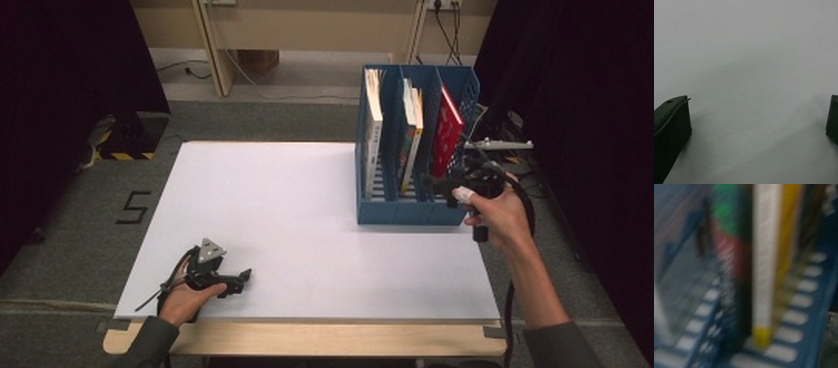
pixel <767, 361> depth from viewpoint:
32.8 cm
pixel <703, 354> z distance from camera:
26.9 cm
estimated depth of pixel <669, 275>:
28.6 cm
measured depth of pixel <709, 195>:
32.6 cm
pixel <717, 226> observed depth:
21.3 cm
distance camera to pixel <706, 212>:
32.9 cm
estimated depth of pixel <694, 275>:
33.9 cm
